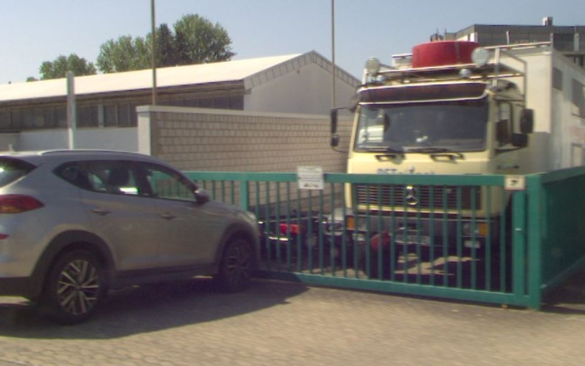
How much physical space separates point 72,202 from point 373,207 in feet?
14.0

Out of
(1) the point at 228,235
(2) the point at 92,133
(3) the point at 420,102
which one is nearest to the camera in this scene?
(1) the point at 228,235

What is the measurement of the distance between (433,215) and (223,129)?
5279mm

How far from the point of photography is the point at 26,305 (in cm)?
757

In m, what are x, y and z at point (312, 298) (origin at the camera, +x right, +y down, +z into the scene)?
(0.25, 1.39, 8.59)

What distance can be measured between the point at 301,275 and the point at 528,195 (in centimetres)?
320

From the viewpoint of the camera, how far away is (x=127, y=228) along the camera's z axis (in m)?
7.04

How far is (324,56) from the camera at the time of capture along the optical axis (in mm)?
25321

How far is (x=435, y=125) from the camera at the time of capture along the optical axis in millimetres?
10993

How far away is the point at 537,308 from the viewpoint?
7.79 m

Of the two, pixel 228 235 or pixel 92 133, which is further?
pixel 92 133

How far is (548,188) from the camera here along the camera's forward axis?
8.43 metres

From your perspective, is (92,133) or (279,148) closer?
(279,148)

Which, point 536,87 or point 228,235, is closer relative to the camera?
point 228,235

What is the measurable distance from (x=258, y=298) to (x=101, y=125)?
18.1 metres

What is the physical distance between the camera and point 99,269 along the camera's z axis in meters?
6.67

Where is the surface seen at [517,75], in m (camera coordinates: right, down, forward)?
(3.30, -1.51, 10.08)

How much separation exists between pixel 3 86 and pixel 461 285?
27793mm

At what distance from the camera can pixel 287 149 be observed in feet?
47.3

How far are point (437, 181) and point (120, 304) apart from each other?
400 centimetres

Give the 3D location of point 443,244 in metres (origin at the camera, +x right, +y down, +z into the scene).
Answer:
(1.95, 0.76, 8.88)

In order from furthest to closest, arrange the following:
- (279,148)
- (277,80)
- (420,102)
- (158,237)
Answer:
(277,80) > (279,148) > (420,102) > (158,237)

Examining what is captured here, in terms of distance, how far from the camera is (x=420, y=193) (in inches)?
333
